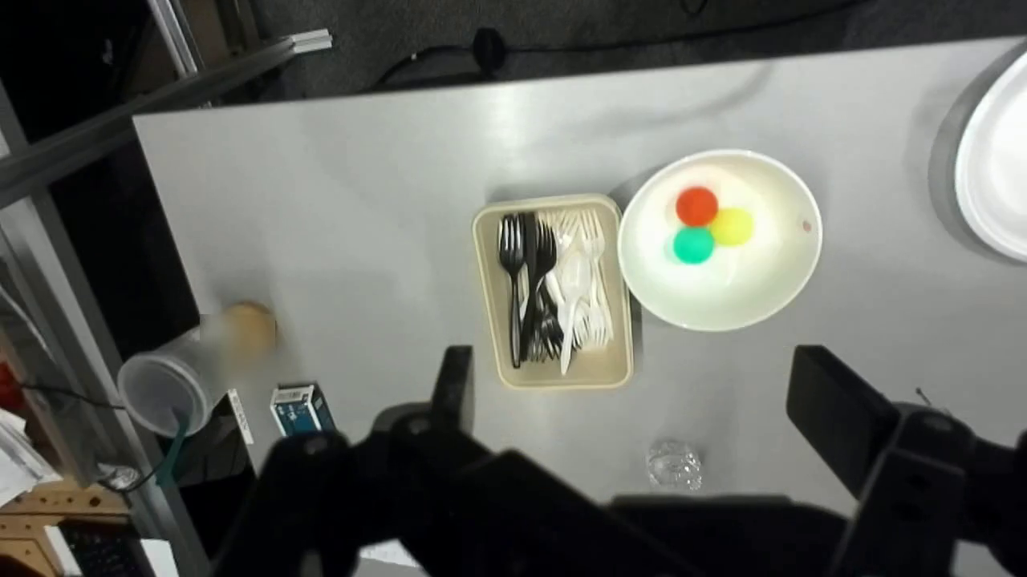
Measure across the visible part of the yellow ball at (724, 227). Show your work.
Real size ≈ 4.1 cm
Opposite edges: (709, 227), (752, 227)
Size in pixels = 752 - 709 = 43 px
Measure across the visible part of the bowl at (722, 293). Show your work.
Real size ≈ 18.0 cm
Opposite edges: (618, 240), (822, 240)
Size in pixels = 822 - 618 = 204 px
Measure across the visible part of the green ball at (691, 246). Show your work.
Real size ≈ 3.8 cm
Opposite edges: (673, 246), (713, 246)
Size in pixels = 713 - 673 = 40 px
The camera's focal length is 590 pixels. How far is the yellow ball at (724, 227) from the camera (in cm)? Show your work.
Distance from the camera = focal length × real size / size in pixels = 590 × 4.1 / 43 = 56.3 cm
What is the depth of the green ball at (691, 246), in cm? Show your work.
Distance from the camera = focal length × real size / size in pixels = 590 × 3.8 / 40 = 56.0 cm
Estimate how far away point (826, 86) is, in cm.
54.1
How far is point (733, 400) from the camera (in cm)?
69.0
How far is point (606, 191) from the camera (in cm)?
61.2
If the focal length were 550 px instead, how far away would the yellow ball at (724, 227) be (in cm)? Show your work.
Distance from the camera = focal length × real size / size in pixels = 550 × 4.1 / 43 = 52.4 cm
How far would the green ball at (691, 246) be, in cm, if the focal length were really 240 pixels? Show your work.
Distance from the camera = focal length × real size / size in pixels = 240 × 3.8 / 40 = 22.8 cm
